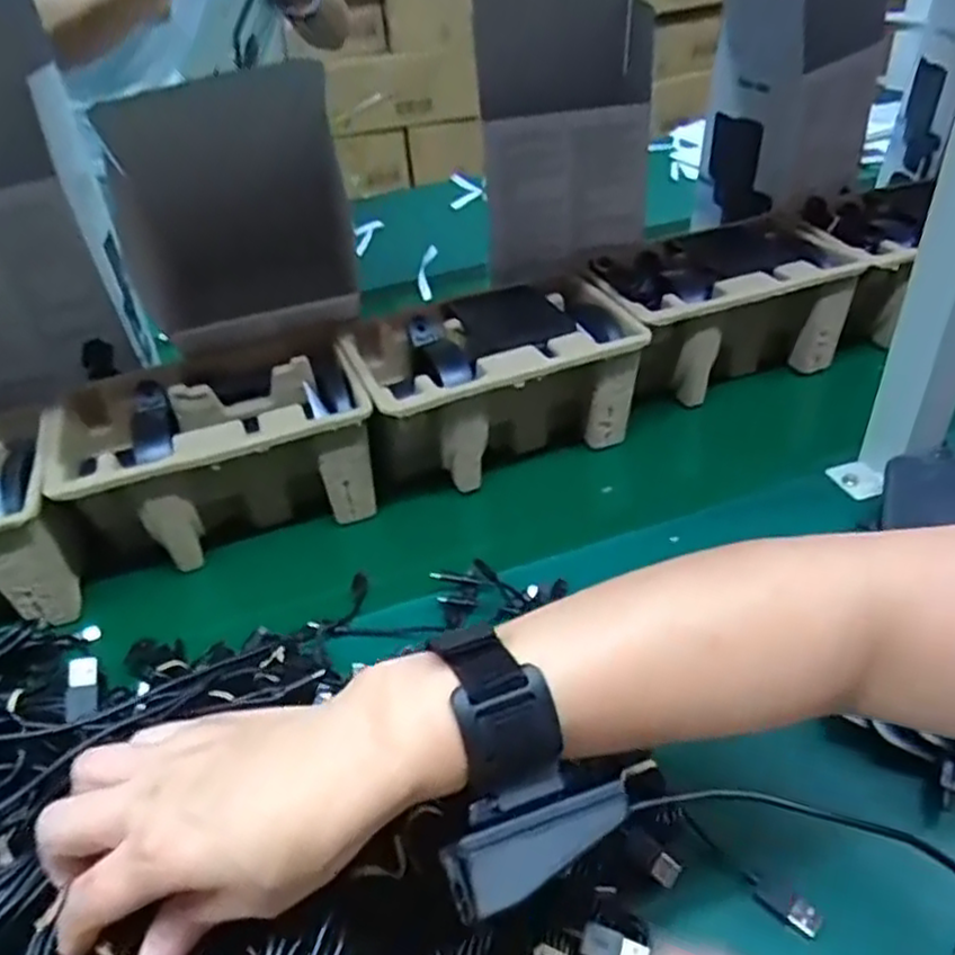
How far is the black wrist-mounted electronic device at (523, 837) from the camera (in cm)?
28.2
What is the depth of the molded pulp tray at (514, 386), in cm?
65.7
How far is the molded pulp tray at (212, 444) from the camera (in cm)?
61.0
